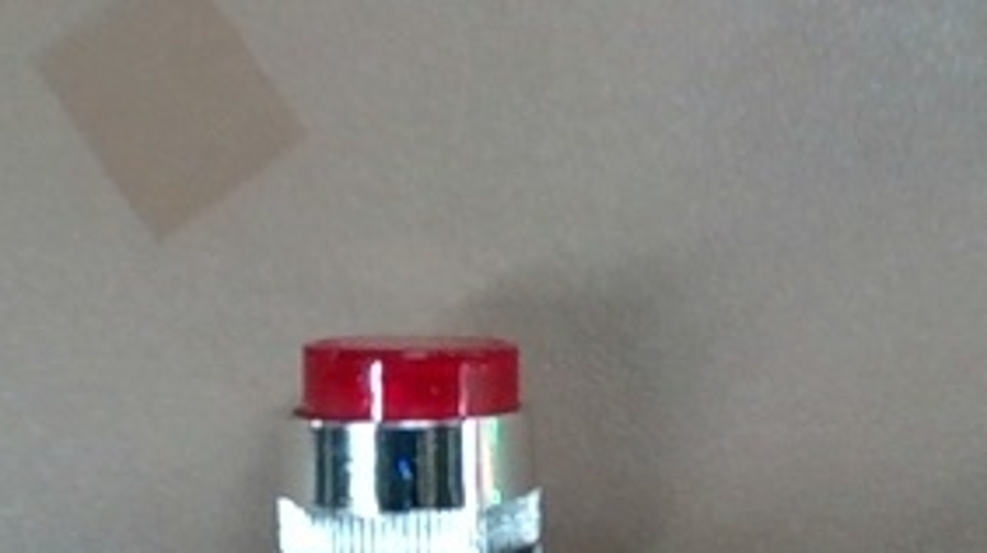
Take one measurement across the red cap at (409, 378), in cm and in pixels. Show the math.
Real span ≈ 2.3 cm
Endpoints: (302, 378), (519, 378)
Apparent span = 519 - 302 = 217 px
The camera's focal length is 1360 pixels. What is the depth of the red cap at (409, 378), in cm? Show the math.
Distance from the camera = focal length · real span / apparent span = 1360 · 2.3 / 217 = 14.4 cm
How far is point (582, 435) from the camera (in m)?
0.165
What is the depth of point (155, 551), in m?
0.168
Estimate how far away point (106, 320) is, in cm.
17.0
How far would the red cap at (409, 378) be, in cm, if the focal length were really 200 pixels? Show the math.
Distance from the camera = focal length · real span / apparent span = 200 · 2.3 / 217 = 2.1 cm
